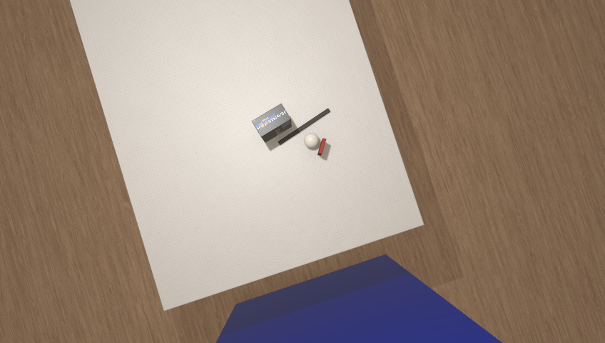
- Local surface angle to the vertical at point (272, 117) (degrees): 90 deg
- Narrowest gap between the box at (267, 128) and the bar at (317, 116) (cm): 1.3 centimetres
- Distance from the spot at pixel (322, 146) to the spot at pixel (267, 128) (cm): 14.8 centimetres
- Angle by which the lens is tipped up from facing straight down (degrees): 3 deg
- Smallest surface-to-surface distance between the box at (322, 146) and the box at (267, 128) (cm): 8.8 centimetres
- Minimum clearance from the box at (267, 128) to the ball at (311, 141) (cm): 4.5 centimetres
